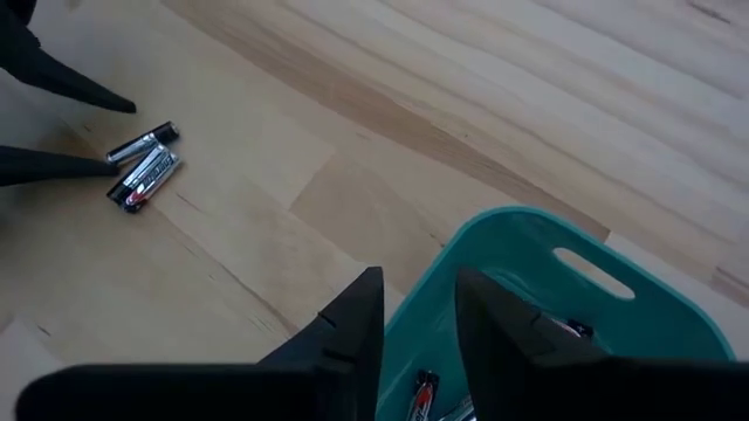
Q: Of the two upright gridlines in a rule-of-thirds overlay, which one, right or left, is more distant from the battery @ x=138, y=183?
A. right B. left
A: A
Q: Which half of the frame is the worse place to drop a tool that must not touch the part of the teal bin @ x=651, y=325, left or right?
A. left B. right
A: B
